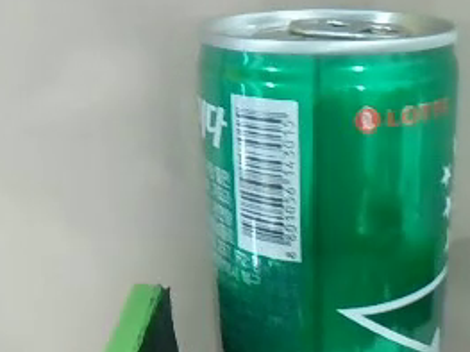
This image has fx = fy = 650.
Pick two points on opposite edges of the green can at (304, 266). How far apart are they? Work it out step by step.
True size ≈ 4.4 cm
Opposite edges: (215, 266), (447, 266)
Apparent size = 447 - 215 = 232 px
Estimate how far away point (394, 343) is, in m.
0.115
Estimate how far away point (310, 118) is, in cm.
10.5
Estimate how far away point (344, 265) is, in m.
0.110
